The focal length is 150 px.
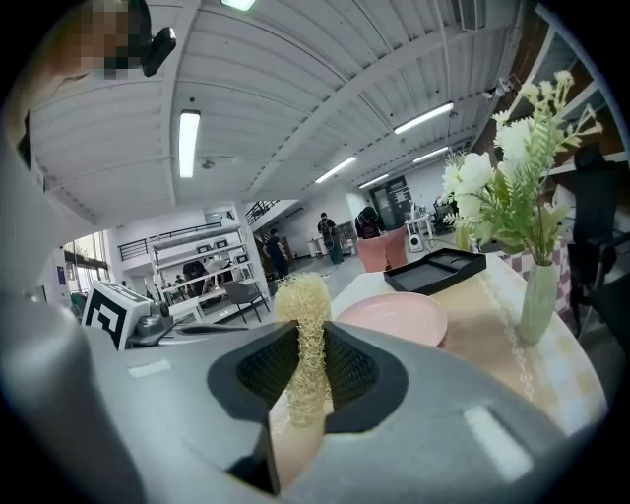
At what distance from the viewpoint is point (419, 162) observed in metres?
3.813

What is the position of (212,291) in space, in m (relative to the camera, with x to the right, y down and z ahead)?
(-2.174, 0.994, 2.807)

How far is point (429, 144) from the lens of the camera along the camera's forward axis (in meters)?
3.337

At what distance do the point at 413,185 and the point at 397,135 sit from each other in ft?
6.880

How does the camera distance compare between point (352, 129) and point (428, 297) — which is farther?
point (352, 129)

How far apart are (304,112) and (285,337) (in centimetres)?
268.9

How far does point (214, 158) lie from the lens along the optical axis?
2.050 meters

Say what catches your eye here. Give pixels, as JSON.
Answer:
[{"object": "pale green vase", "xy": [536, 300]}, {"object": "fluffy yellow sponge", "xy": [303, 308]}]

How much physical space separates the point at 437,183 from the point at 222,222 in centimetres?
620.7

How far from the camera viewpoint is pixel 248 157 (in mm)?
2378

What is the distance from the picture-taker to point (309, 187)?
15.969 feet

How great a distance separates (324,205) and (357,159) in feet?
6.198

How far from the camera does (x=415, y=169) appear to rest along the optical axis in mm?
4021

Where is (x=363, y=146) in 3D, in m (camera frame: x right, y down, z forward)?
(1.292, -2.503, 3.184)

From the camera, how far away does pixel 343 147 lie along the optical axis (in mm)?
3048

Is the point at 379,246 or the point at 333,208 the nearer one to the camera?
the point at 379,246

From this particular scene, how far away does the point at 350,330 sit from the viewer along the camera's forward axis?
84 millimetres

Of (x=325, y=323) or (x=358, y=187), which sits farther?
(x=358, y=187)
